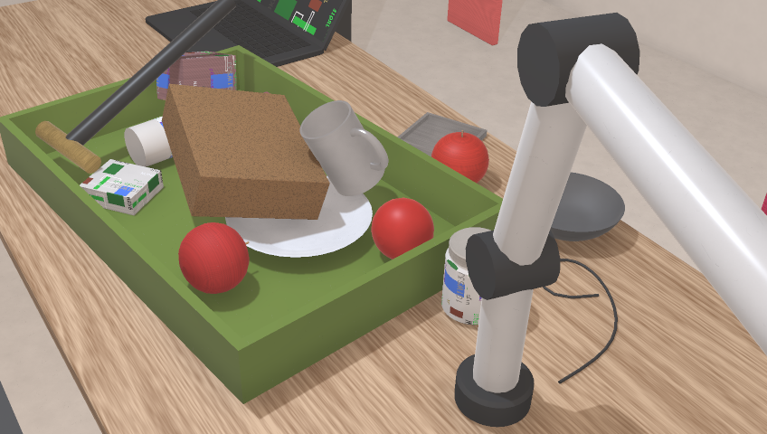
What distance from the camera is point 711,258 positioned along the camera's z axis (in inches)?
18.35

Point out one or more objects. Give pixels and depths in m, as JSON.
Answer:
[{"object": "box", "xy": [123, 186], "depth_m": 1.149}]

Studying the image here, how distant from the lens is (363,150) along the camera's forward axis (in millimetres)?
1111

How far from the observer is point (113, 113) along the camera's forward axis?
1.21 metres

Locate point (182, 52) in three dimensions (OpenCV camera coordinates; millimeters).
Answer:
(-293, -239, 1260)

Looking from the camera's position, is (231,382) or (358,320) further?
(358,320)

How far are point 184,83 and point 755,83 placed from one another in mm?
2840

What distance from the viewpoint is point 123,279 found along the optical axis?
1035mm

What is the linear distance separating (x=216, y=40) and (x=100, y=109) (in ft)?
1.42

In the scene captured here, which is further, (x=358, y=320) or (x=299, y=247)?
(x=299, y=247)

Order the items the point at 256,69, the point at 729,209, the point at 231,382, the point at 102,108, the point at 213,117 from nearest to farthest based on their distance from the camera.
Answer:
the point at 729,209, the point at 231,382, the point at 213,117, the point at 102,108, the point at 256,69

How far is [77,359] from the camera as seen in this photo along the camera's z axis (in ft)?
3.05

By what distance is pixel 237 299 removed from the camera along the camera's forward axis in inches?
39.86

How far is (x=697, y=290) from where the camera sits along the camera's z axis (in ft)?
3.46

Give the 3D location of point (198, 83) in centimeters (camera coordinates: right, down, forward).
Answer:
(-27.5, -19.8, 128.7)

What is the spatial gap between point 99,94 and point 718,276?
1036 millimetres

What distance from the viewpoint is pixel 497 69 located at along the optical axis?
3.58 meters

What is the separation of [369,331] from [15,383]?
4.682ft
